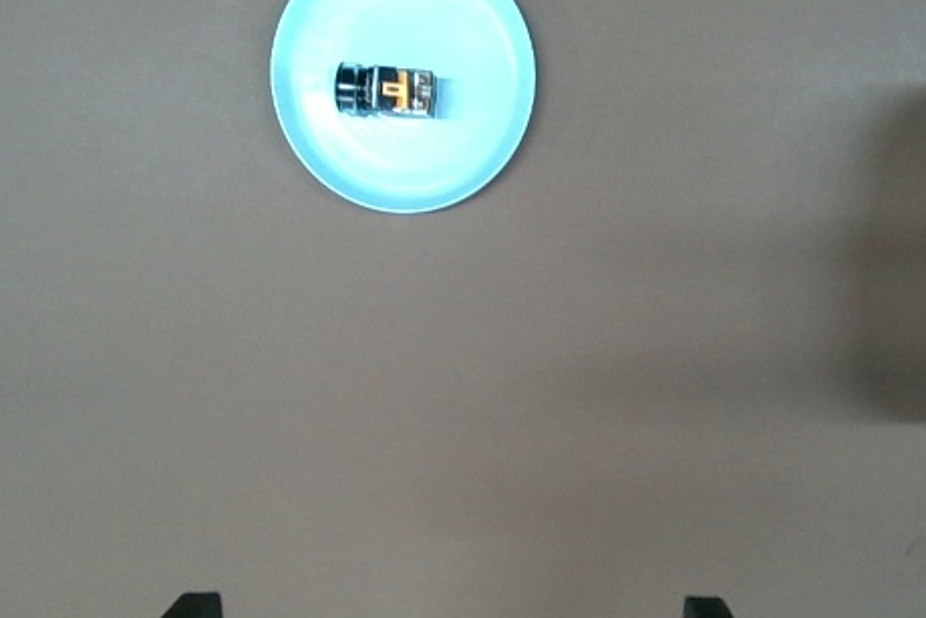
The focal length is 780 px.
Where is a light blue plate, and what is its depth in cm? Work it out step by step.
Location: (403, 3)
Opposite edges: (272, 74), (534, 74)
Size in the image = 534 - 272 = 262 px
True size ≈ 18.3 cm
Depth = focal length × true size / size in the image = 780 × 18.3 / 262 = 54.5 cm
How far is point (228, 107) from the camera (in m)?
0.564
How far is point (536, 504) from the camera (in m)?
0.633
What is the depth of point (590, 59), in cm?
55.7
